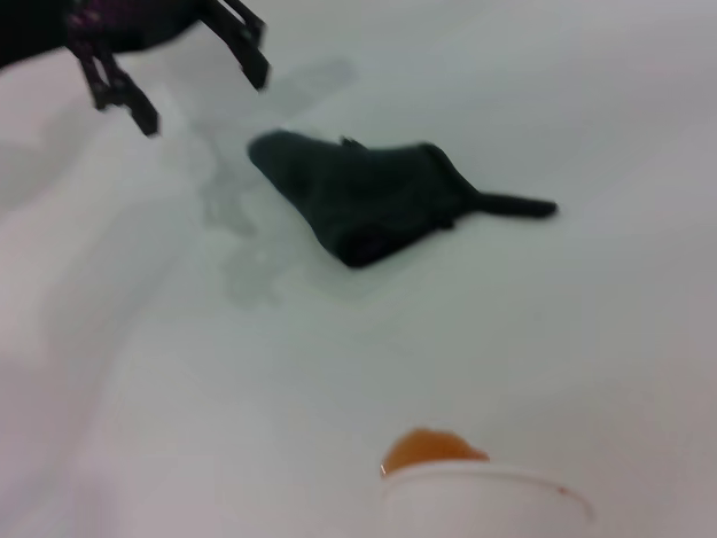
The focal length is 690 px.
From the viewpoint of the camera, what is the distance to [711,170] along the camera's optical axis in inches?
15.16

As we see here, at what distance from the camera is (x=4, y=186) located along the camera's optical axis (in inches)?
20.20

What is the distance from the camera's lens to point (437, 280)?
0.367m

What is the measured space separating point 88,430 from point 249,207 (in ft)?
0.544

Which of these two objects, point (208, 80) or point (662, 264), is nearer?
point (662, 264)

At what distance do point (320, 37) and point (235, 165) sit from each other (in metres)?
0.166

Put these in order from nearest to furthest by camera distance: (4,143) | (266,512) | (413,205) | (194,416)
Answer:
(266,512) < (194,416) < (413,205) < (4,143)

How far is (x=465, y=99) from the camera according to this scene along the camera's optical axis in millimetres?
477

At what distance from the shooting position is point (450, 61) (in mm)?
514

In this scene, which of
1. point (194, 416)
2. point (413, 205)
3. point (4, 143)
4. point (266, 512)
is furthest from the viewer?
point (4, 143)

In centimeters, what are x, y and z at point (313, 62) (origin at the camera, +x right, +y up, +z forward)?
(-3.5, 16.3, 55.1)

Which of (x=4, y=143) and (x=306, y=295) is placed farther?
(x=4, y=143)

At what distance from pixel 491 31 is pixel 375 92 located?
10.7 cm

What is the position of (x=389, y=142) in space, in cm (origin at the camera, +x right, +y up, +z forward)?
(2.1, 8.4, 46.0)

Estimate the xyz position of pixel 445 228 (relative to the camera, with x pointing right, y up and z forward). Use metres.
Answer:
(0.049, 0.023, 0.390)

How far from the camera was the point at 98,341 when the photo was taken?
385 mm

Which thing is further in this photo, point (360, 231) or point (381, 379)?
point (360, 231)

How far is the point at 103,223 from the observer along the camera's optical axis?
18.06 inches

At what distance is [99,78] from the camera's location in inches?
14.42

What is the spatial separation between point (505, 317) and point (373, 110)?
21.0 centimetres

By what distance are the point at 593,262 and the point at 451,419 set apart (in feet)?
0.380

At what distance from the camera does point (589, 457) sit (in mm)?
285

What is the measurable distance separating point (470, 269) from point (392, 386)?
0.267 ft
